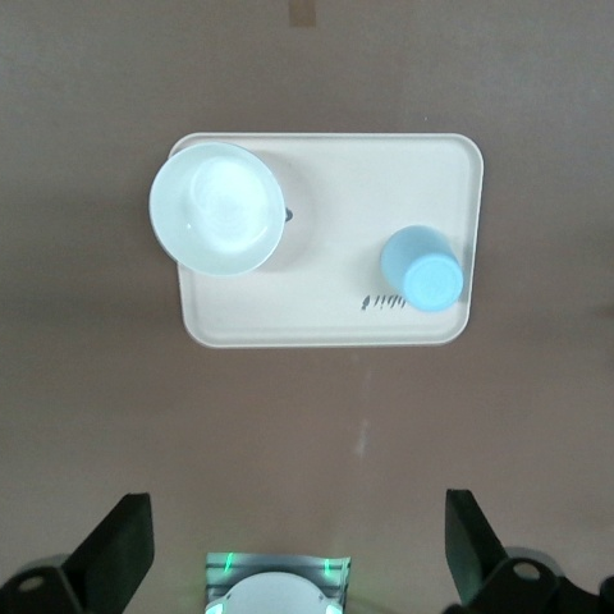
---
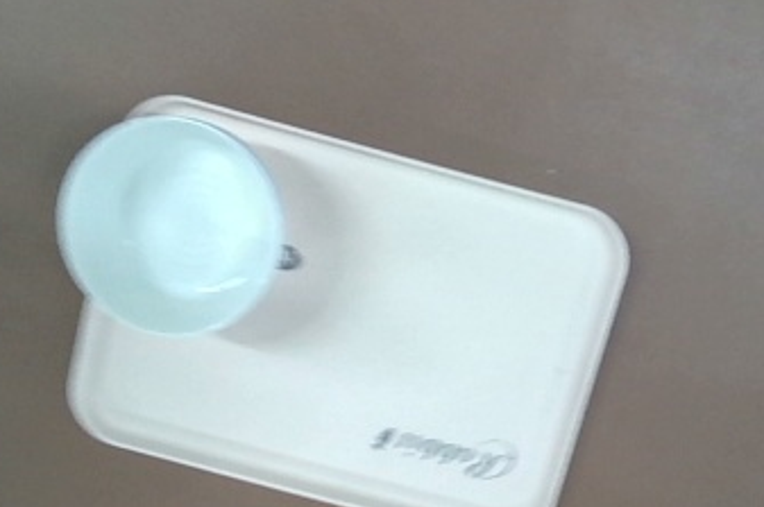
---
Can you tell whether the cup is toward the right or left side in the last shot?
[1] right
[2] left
2
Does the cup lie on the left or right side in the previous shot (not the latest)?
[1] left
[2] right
2
